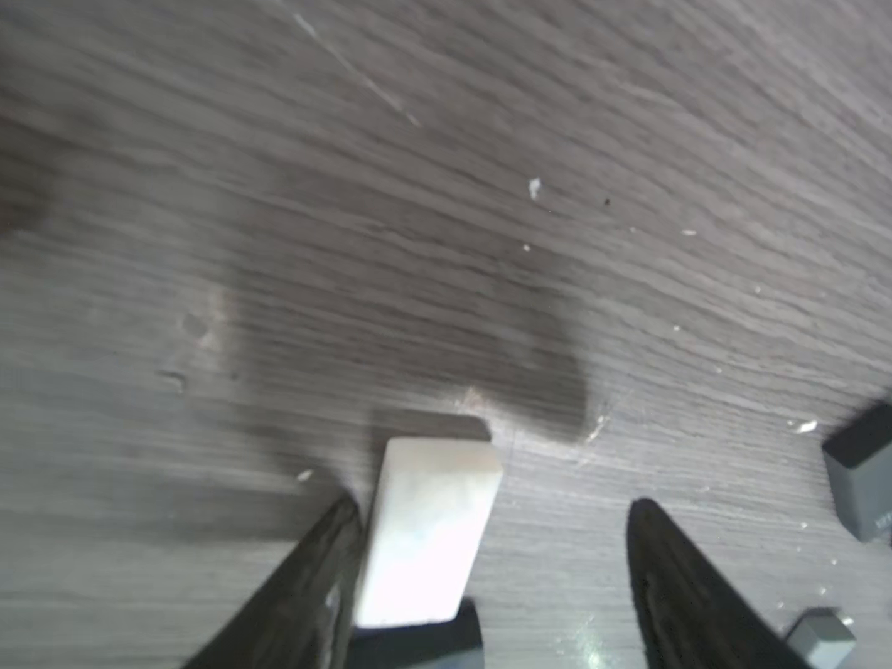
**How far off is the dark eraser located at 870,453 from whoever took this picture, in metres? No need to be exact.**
approximately 0.12 metres

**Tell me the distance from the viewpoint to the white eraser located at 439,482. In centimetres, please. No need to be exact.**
approximately 9 centimetres

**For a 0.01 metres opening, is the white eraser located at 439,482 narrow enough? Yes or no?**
no

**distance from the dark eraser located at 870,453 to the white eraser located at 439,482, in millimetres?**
approximately 126 millimetres

